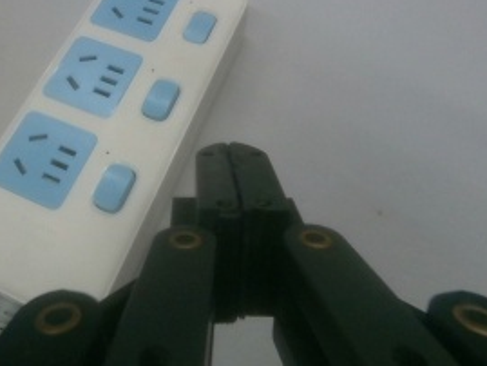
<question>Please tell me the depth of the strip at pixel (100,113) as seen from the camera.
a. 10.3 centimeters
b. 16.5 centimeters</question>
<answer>b</answer>
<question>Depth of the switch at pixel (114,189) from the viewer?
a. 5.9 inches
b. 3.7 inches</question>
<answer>a</answer>
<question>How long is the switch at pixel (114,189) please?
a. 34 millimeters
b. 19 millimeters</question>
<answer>b</answer>
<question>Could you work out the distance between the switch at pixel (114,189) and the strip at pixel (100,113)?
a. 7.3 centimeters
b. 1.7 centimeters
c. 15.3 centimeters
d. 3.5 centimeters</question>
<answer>d</answer>
